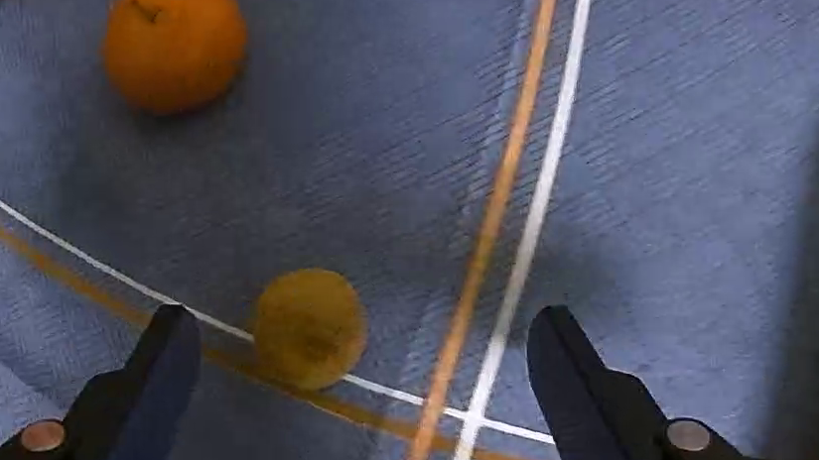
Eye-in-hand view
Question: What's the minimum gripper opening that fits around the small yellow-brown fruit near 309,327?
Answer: 0.025 m

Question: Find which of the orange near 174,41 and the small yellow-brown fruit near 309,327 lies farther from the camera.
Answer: the orange

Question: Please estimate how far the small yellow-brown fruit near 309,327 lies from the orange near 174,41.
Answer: 0.077 m

